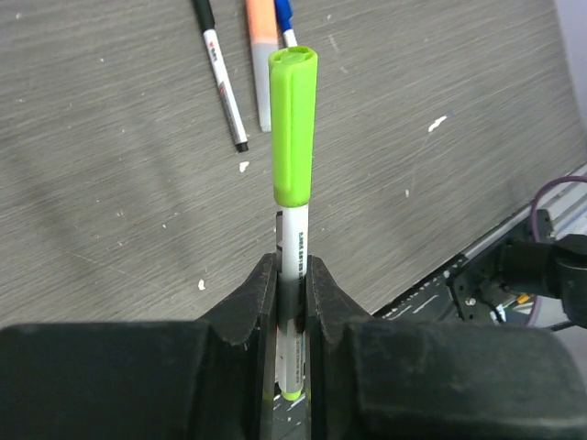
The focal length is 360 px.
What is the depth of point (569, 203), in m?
0.520
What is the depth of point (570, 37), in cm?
51.1
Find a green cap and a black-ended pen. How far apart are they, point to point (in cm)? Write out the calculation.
Green cap: at (292, 64), depth: about 8.2 cm
Black-ended pen: at (237, 127), depth: about 29.8 cm
Difference across the image: about 6.2 cm
Depth difference = 29.8 - 8.2 = 21.6 cm
Total distance = sqrt(difference across the image^2 + depth difference^2) = sqrt(6.2^2 + 21.6^2) = 22.5 cm
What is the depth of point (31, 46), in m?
0.244
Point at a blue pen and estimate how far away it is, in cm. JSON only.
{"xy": [284, 14], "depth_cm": 31.0}
